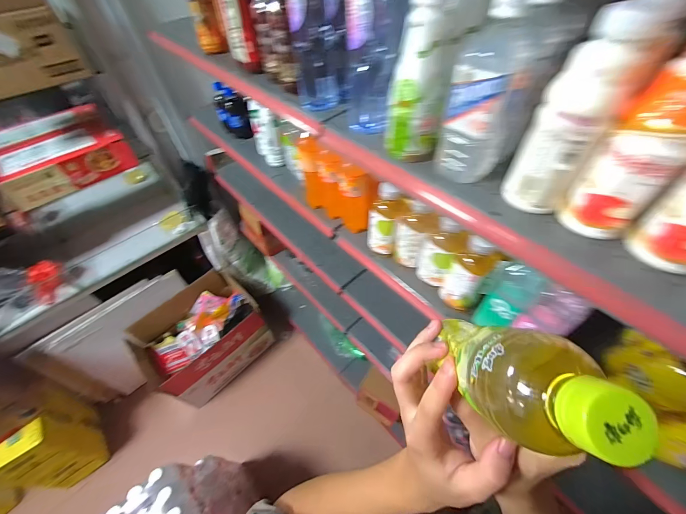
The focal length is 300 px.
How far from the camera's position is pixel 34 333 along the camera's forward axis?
1.199 meters

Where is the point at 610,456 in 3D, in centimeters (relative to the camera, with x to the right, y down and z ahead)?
(10.3, 7.7, 11.5)

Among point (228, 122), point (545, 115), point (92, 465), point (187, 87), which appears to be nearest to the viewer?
point (545, 115)

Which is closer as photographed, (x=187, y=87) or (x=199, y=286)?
(x=187, y=87)

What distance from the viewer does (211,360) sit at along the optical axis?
4.771 feet

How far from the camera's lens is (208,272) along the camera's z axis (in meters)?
1.668

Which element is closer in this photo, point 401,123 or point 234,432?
point 401,123

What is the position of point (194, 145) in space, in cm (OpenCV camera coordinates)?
(-69.7, -52.6, 140.0)

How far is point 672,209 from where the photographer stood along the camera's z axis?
0.940 feet

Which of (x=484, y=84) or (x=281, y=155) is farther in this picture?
(x=281, y=155)

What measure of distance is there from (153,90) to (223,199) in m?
0.566

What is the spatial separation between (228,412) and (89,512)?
2.156 ft

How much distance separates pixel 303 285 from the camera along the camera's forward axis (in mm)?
1417

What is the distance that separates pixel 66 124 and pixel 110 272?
672 mm

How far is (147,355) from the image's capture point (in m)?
1.589

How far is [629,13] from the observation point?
0.243m

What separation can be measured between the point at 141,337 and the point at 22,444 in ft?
1.788

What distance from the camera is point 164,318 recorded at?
5.263 feet

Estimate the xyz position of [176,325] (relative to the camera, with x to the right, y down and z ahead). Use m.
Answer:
(-0.923, 0.381, 1.652)

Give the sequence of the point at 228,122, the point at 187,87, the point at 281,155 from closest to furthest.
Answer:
1. the point at 281,155
2. the point at 228,122
3. the point at 187,87

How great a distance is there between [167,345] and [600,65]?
1866mm

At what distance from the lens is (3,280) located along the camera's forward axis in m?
1.152

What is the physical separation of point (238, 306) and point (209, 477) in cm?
71.4
